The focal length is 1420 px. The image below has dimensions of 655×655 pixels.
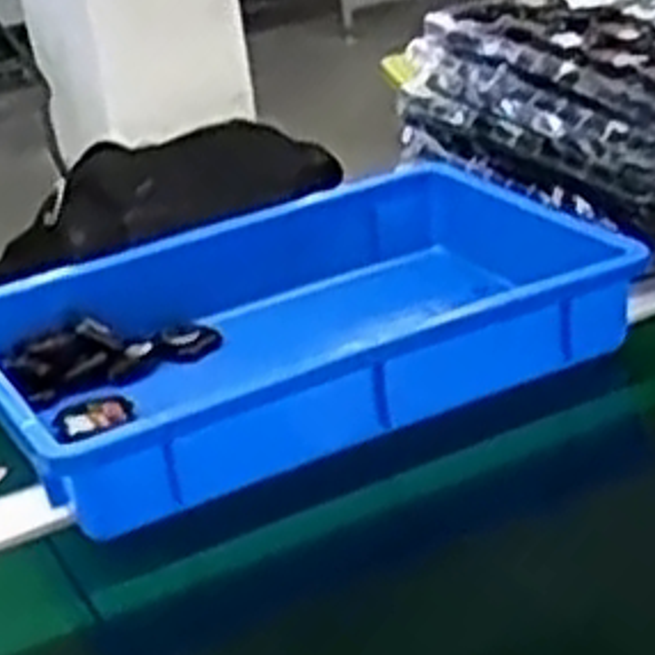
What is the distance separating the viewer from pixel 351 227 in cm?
100.9

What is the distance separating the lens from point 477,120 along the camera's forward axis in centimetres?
103.7

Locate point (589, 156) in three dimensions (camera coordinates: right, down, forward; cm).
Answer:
(16.8, -10.9, 92.6)

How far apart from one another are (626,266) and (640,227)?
0.119 meters

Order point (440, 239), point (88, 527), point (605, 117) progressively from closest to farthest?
point (88, 527) < point (605, 117) < point (440, 239)

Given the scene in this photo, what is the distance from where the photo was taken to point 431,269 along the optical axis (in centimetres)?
100.4

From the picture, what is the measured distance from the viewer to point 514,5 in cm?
109.2

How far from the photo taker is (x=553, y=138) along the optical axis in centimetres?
96.0

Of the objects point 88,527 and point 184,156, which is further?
point 184,156

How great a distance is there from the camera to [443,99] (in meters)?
1.088

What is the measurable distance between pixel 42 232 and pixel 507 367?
0.352 metres

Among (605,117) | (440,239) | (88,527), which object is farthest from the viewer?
(440,239)

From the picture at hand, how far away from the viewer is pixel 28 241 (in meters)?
1.002

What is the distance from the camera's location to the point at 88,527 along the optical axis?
0.735 meters

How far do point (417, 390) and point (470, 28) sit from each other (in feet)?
1.216

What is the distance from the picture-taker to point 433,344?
0.780 meters

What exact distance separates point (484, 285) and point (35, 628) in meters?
0.429

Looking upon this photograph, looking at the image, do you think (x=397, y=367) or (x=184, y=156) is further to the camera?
(x=184, y=156)

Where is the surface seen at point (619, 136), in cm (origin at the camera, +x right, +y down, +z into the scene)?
(18.3, -11.9, 90.3)

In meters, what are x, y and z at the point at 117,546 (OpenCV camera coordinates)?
(-0.111, 0.115, 0.746)

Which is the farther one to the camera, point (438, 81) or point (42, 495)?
point (438, 81)

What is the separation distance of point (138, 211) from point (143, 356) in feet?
0.336

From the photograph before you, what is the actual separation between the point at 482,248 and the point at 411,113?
17.2cm
